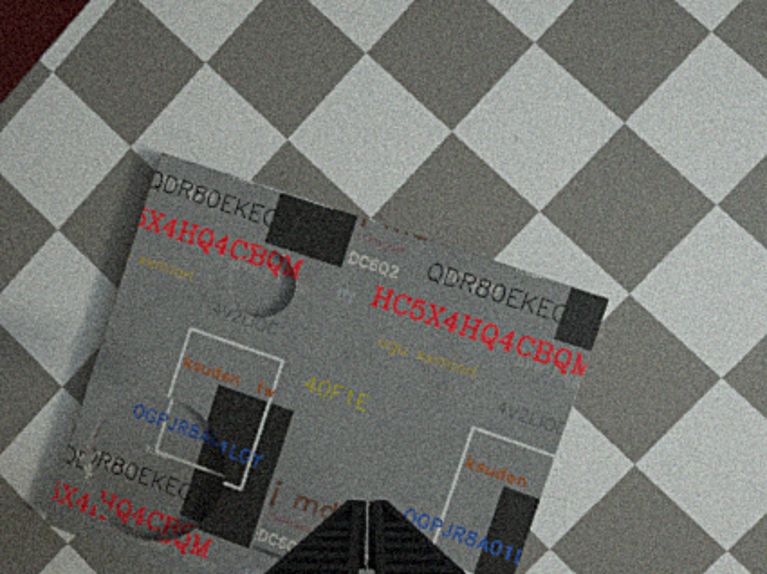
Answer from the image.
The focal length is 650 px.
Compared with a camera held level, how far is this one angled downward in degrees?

86°

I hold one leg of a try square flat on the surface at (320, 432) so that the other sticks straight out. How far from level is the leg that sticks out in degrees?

90°

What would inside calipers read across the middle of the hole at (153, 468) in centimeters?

5 centimetres

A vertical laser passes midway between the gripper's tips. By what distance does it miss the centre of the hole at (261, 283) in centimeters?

7 centimetres

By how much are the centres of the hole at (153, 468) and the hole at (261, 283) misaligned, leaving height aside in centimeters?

8 centimetres

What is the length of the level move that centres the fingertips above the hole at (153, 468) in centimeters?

9 centimetres

